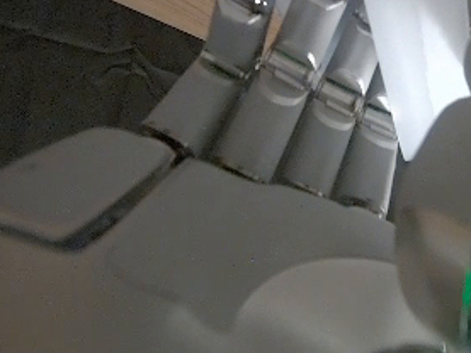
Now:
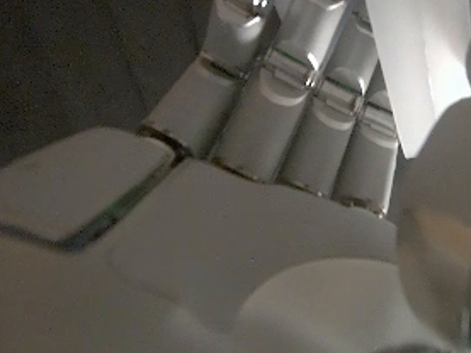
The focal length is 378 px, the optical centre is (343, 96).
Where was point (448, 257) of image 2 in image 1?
on the gripper
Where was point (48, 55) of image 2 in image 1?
out of view
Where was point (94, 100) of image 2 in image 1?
out of view
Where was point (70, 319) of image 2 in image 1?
on the gripper
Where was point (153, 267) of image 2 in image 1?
on the gripper
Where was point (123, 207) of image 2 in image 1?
on the gripper
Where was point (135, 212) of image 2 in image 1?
on the gripper
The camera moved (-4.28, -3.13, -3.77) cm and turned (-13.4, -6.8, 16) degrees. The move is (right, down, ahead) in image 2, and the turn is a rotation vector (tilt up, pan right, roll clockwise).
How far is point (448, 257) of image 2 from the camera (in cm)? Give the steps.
Match in image 1: it moves with the camera, so can't triangulate
Estimated depth ≈ 5.1 cm
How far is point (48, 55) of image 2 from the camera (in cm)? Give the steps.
Match in image 1: out of view, so can't triangulate
Estimated depth ≈ 48.5 cm
